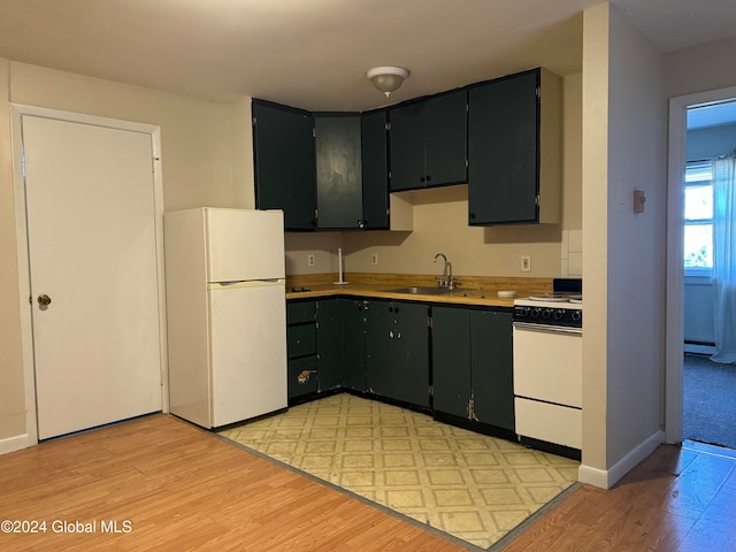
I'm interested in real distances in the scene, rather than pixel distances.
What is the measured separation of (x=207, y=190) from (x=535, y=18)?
103 inches

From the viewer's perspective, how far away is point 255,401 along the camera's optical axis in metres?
3.55

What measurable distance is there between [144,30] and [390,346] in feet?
8.21

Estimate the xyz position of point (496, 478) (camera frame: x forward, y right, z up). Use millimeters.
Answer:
(2637, 662, -1048)

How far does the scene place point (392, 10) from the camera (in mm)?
2443

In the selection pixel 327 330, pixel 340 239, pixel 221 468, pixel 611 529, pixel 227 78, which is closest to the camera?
pixel 611 529

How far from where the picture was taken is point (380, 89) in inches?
131

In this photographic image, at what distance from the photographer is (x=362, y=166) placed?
4.29m

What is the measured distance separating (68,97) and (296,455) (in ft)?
8.82

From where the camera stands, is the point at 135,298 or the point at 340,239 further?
the point at 340,239

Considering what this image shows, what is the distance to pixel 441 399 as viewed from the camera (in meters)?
3.45

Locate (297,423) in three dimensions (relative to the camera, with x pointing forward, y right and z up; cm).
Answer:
(351, -49, -102)

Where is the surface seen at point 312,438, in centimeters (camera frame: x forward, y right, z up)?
(324, -35, -103)

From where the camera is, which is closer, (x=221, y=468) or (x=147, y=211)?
(x=221, y=468)

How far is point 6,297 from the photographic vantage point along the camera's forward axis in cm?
308

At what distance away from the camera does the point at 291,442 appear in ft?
10.5

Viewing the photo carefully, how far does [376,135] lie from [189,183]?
153 cm

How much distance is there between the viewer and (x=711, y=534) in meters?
2.12

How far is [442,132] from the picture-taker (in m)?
3.72

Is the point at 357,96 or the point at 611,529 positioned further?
the point at 357,96

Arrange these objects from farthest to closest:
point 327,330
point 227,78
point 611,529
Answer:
point 327,330 → point 227,78 → point 611,529

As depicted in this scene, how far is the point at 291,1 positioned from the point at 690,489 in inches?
118

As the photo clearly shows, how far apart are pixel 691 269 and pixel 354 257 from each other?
383 cm
